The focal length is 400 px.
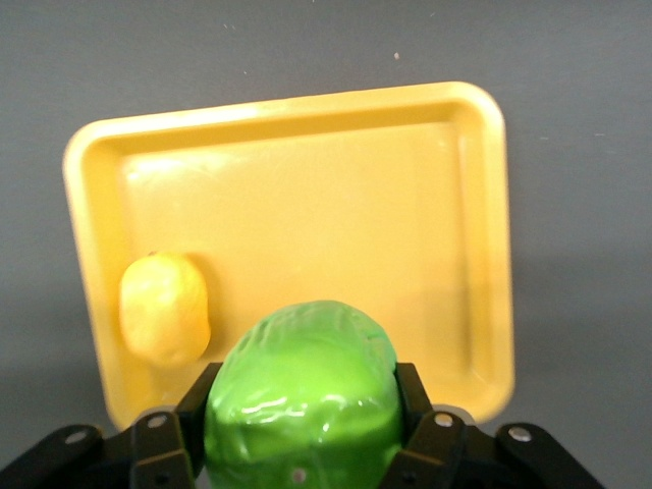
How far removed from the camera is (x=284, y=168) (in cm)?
31.6

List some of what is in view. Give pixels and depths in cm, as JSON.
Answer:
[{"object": "green apple", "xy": [302, 397], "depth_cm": 11.1}]

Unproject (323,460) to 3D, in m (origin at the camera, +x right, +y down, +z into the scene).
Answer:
(-0.001, 0.059, 0.108)

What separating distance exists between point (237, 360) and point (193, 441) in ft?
0.091

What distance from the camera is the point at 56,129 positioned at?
1.042 feet

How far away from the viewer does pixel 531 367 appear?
1.110 feet

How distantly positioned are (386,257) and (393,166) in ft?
0.240

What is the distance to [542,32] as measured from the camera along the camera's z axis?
0.988ft

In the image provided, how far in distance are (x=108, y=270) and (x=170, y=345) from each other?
0.082m

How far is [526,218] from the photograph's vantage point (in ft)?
1.054

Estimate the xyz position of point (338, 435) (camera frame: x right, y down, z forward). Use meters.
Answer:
(0.003, 0.052, 0.109)

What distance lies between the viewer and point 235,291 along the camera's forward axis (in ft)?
1.081

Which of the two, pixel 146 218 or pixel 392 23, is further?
pixel 146 218

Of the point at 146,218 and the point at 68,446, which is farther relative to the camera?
the point at 146,218

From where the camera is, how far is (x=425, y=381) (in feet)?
1.100

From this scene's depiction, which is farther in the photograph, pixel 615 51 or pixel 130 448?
pixel 615 51

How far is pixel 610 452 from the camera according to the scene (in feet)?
1.140

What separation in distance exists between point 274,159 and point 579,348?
0.994ft
